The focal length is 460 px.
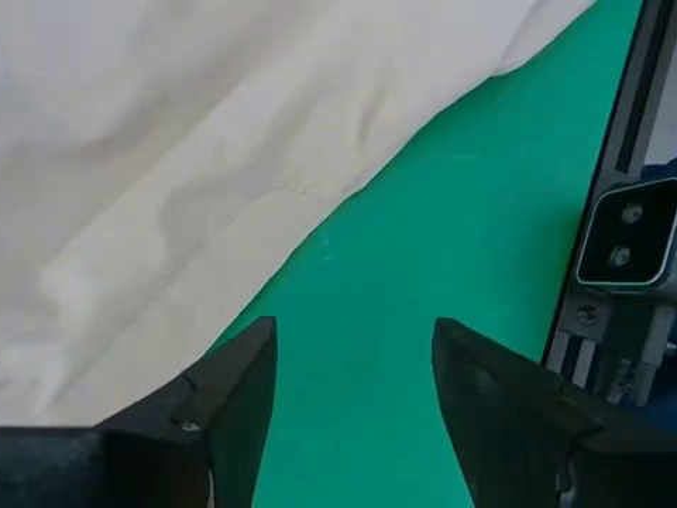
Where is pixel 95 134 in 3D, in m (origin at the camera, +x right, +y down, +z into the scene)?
(-0.107, -0.052, 0.192)

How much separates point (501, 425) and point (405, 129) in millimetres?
163

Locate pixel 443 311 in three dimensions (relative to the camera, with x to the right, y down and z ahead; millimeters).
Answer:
(48, 26, 214)

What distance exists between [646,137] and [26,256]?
292 mm

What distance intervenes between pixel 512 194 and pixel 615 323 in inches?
2.77

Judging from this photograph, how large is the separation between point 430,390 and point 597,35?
7.55 inches

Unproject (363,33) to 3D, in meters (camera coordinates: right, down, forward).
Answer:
(0.011, -0.100, 0.209)

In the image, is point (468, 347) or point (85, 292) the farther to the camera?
point (85, 292)

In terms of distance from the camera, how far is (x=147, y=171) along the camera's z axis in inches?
7.77

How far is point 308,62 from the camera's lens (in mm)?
206

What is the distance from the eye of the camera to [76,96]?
0.188 m

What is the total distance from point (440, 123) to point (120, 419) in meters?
0.199

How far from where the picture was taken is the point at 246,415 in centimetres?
7.4

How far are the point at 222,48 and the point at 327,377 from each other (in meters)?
0.156

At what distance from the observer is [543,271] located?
0.222 meters

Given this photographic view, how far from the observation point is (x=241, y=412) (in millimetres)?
72

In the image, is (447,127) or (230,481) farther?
(447,127)

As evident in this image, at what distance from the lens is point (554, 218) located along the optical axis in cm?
22.4

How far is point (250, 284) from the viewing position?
8.04 inches

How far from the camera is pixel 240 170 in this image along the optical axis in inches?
8.08
